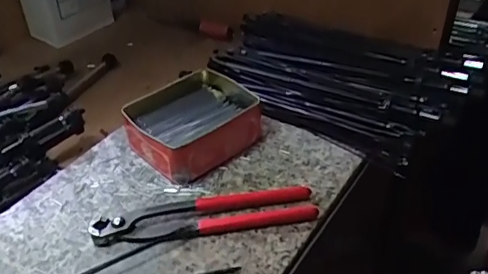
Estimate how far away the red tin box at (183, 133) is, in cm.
52.7
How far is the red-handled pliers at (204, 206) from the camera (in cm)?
44.3
